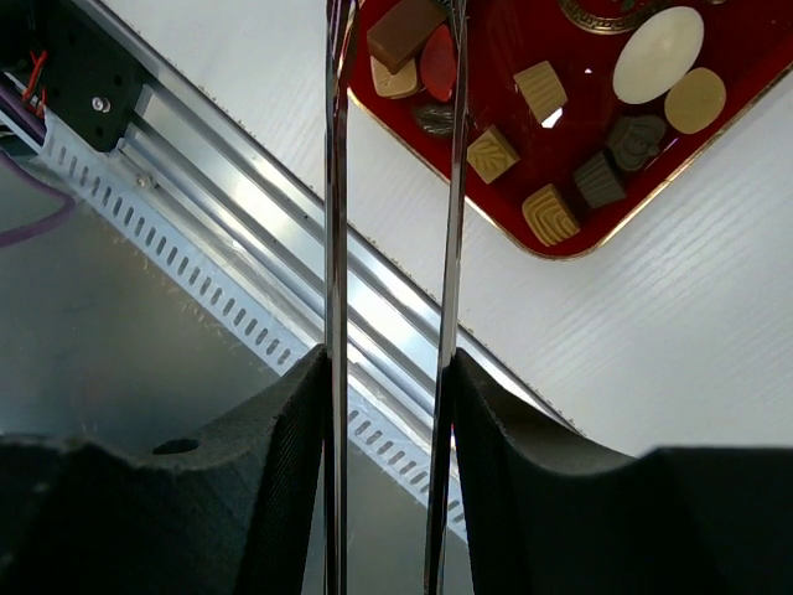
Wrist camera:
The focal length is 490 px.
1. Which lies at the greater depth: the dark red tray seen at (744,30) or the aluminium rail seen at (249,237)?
The aluminium rail
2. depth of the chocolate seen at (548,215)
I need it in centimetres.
23.2 centimetres
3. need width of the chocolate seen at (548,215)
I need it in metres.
0.019 metres
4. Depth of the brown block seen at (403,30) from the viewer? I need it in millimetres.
226 millimetres
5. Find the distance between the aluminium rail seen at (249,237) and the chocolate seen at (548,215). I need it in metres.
0.197 metres
